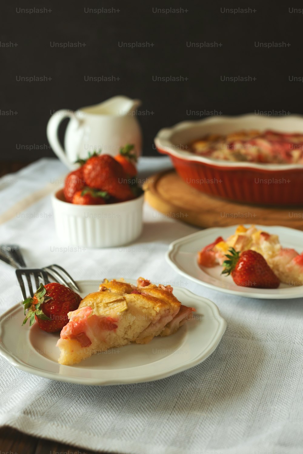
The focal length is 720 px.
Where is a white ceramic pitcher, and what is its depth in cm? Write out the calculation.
Pixel: (96, 129)
Endpoints: (49, 142), (136, 119)
Span in pixels = sqrt((136 - 49)**2 + (142 - 119)**2) = 90 px
Real span ~ 11.3 cm
Distance = focal length * real span / span in pixels = 720 * 11.3 / 90 = 90.4 cm
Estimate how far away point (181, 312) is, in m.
0.544
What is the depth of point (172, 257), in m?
0.644
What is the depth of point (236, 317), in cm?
58.7
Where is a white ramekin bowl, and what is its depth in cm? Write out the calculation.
Pixel: (97, 222)
Endpoints: (54, 220), (141, 224)
Span in pixels = sqrt((141 - 54)**2 + (224 - 220)**2) = 87 px
Real span ~ 8.7 cm
Distance = focal length * real span / span in pixels = 720 * 8.7 / 87 = 72.0 cm
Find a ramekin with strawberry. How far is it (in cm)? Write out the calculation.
Pixel: (101, 202)
Endpoints: (74, 244), (132, 145)
Span in pixels = sqrt((132 - 74)**2 + (244 - 145)**2) = 115 px
Real span ~ 11.4 cm
Distance = focal length * real span / span in pixels = 720 * 11.4 / 115 = 71.4 cm
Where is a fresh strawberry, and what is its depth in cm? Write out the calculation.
Pixel: (51, 306)
Endpoints: (22, 323), (77, 293)
Span in pixels = sqrt((77 - 22)**2 + (323 - 293)**2) = 63 px
Real span ~ 4.7 cm
Distance = focal length * real span / span in pixels = 720 * 4.7 / 63 = 53.7 cm
